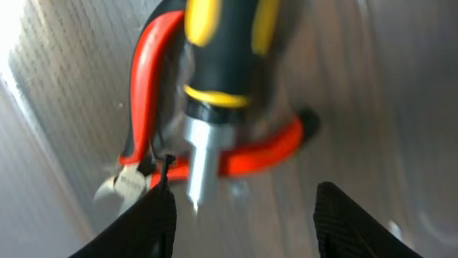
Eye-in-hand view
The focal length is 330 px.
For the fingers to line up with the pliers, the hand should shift 0.6 centimeters to the right.
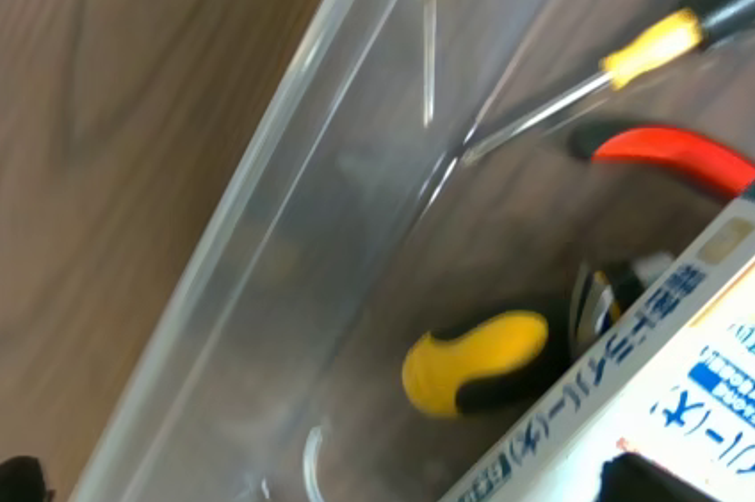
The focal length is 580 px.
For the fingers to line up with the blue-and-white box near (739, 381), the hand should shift 8.6 centimeters to the right.
